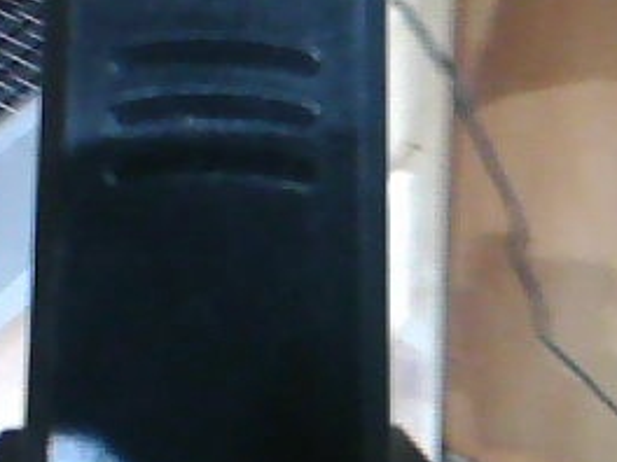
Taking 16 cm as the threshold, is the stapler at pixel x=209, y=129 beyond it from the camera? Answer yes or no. No
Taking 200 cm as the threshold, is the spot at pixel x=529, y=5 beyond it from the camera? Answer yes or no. No
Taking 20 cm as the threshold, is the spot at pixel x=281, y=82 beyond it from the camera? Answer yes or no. No
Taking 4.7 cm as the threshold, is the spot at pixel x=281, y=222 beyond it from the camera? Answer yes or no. Yes
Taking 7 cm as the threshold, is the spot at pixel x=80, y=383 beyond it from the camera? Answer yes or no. Yes
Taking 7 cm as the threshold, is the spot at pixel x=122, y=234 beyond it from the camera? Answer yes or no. Yes
